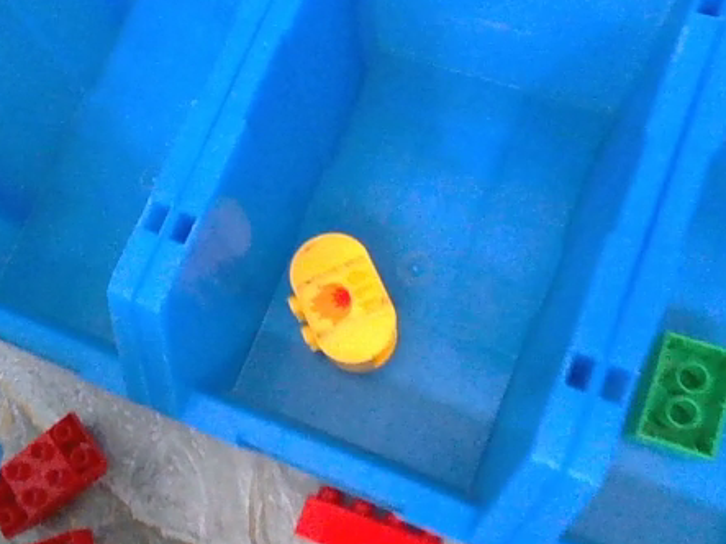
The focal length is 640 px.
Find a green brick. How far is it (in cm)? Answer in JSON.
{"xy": [680, 413], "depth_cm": 28.0}
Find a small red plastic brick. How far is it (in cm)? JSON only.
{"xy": [341, 523], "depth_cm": 27.9}
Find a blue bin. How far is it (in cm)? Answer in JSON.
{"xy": [90, 166], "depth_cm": 36.3}
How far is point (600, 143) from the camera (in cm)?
32.0
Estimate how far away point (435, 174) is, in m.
0.33
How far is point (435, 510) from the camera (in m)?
0.25
